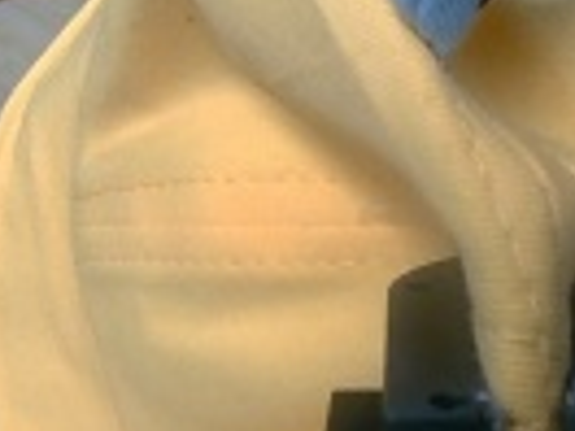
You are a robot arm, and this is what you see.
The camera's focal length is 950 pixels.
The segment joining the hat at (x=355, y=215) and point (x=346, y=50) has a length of 31 mm.
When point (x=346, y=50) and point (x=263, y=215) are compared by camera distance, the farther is point (x=263, y=215).
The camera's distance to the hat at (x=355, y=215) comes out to 121 mm.
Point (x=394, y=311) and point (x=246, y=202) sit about 39 mm from each other.
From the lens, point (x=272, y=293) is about 128 mm away.
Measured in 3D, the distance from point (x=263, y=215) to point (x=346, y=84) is 34 mm.
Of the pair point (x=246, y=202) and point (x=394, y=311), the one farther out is point (x=246, y=202).
